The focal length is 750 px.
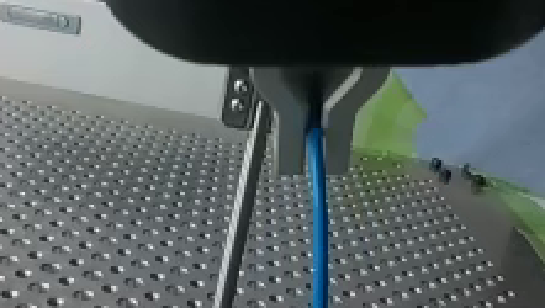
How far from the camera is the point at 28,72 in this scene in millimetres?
1117

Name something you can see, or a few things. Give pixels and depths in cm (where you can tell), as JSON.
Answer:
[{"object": "thin blue cable", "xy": [319, 282]}, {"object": "slim metal post", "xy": [230, 257], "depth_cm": 28.9}]

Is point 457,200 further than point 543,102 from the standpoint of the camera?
No

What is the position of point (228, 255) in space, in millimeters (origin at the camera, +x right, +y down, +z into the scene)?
(-17, 39, 290)

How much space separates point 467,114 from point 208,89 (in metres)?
0.388

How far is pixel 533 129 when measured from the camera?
3.045 feet

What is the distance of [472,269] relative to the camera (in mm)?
473

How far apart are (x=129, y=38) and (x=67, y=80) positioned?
115 mm

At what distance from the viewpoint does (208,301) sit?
1.182 ft

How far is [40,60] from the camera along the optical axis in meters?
1.112

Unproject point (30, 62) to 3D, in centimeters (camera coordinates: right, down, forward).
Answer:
(-36.2, -13.7, 111.3)

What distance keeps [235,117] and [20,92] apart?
41.7 centimetres

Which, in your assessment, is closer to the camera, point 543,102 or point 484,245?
point 484,245

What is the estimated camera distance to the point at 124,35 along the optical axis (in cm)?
110.5

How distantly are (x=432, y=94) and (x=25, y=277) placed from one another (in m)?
0.719

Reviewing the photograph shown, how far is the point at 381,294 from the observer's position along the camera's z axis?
1.339ft

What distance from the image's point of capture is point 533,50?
1.025 metres

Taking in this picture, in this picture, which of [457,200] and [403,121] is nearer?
[457,200]
